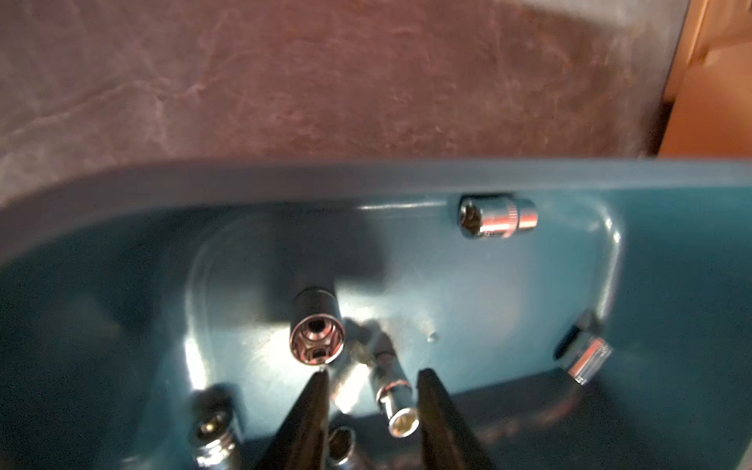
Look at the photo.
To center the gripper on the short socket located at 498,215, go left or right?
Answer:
right
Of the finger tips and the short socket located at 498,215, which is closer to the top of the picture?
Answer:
the short socket located at 498,215
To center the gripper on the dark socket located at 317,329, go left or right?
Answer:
left
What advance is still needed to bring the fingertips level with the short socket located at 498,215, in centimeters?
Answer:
3.8
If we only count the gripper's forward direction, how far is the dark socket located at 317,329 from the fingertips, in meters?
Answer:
0.007
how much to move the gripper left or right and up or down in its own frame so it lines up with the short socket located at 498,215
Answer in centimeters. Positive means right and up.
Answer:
5.2, 4.5
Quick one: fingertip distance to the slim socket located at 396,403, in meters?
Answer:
0.018
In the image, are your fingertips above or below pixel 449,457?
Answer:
above
